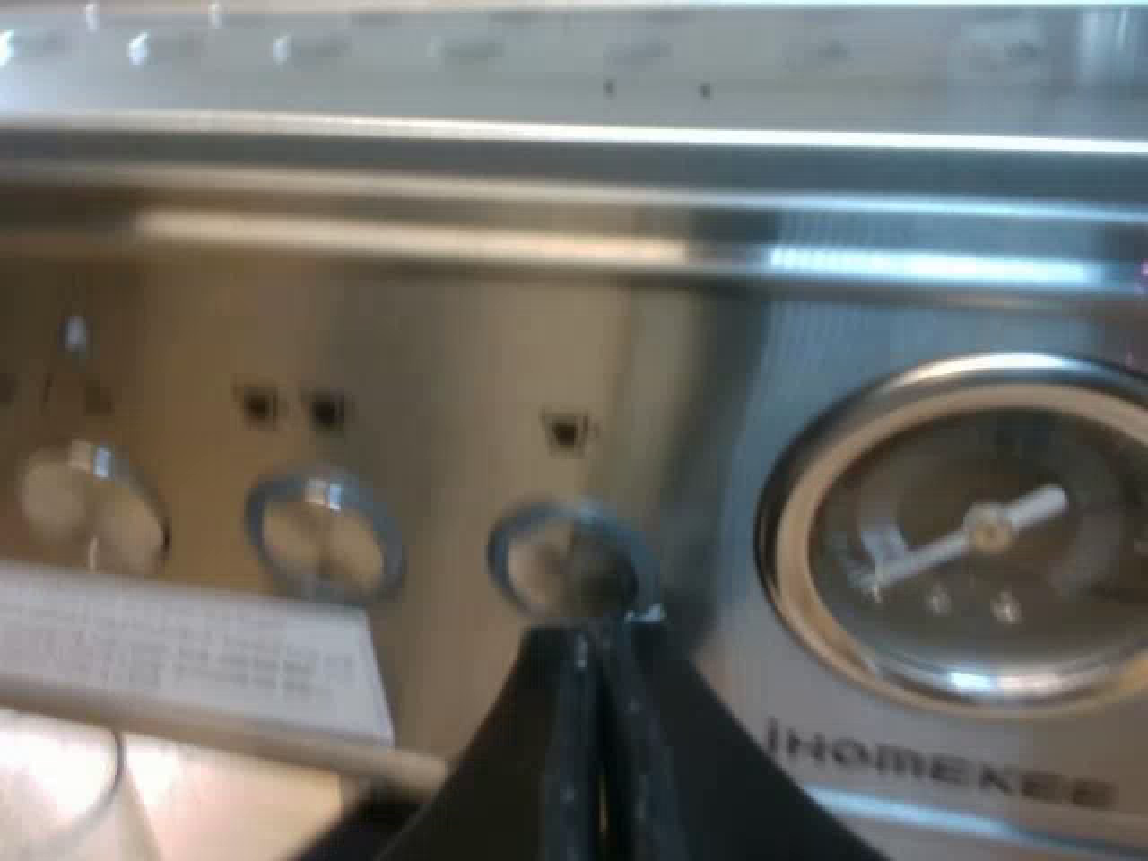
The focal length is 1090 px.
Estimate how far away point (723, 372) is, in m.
0.109
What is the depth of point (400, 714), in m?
0.150
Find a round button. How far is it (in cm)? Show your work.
Location: (565, 555)
Opposite edges: (487, 563), (653, 563)
Size in pixels = 653 - 487 = 166 px
Real size: about 2.0 cm
Depth = focal length * real size / size in pixels = 1090 * 2.0 / 166 = 13.1 cm
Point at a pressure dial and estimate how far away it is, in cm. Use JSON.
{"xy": [969, 537], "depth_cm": 11.6}
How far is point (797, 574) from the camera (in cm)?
12.1
